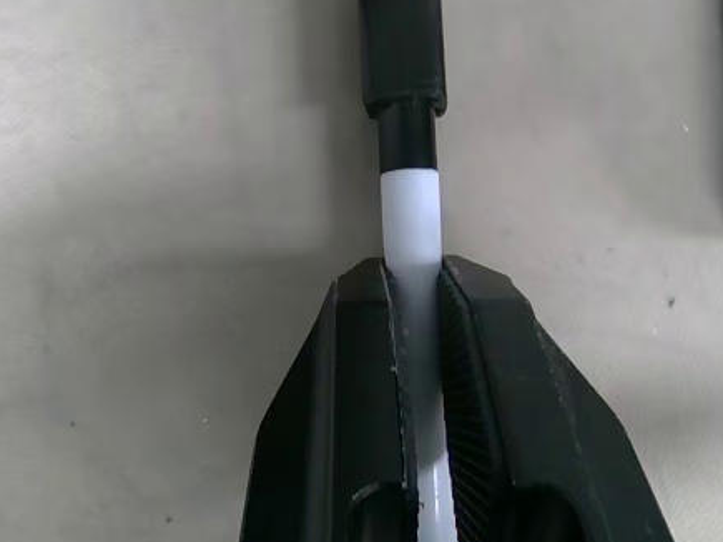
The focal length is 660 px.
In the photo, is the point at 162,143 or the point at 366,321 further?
the point at 162,143

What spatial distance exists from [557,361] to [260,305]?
52 mm

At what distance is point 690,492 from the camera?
113 mm

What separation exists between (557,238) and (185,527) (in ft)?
0.252

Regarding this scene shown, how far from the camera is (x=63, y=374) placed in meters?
0.105

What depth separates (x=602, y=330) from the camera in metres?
0.112

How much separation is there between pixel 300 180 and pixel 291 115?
0.011 meters

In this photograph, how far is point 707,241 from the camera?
11.6cm

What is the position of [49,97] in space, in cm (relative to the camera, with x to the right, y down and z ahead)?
(-5.3, -2.9, 10.7)

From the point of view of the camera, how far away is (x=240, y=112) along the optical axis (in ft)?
0.355

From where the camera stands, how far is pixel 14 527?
104mm

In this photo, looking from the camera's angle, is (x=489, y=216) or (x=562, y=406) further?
(x=489, y=216)

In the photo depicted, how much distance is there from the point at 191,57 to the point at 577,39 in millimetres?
68

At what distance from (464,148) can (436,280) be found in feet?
0.093

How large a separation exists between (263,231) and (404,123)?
30 mm

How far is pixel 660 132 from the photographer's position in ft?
0.380

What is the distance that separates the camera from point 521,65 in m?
0.112

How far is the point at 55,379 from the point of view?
0.105 meters

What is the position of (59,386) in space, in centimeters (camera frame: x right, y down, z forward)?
(-4.8, 1.8, 10.5)

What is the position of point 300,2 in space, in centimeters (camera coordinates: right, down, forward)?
(-1.1, -4.7, 11.0)
